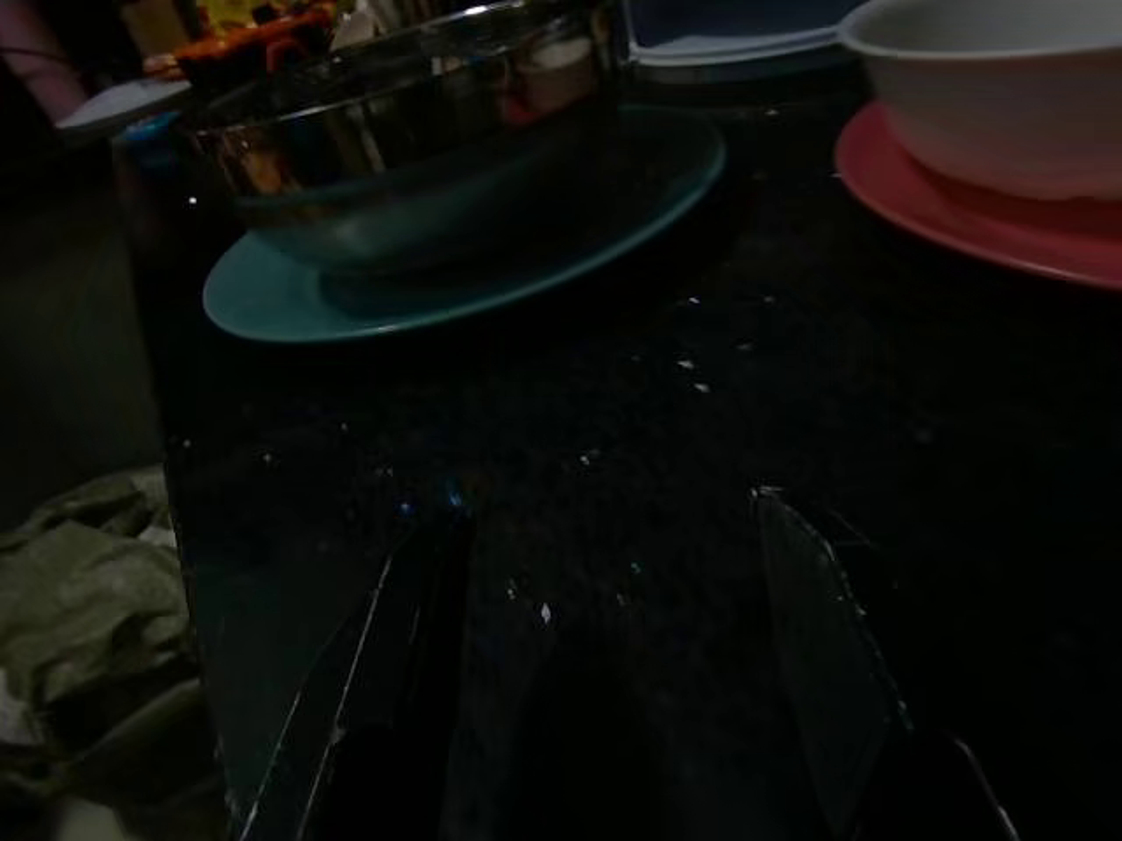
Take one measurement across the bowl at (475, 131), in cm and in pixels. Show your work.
Actual size ≈ 12.2 cm
Edge pixels: (238, 211), (612, 86)
Size in pixels = sqrt((612 - 238)^2 + (211 - 86)^2) = 394 px
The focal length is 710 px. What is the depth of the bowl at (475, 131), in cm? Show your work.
Depth = focal length * actual size / size in pixels = 710 * 12.2 / 394 = 22.0 cm
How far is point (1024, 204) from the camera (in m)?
0.189
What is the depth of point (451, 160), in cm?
20.7
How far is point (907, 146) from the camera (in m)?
0.212
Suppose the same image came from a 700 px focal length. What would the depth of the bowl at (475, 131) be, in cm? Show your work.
Depth = focal length * actual size / size in pixels = 700 * 12.2 / 394 = 21.7 cm
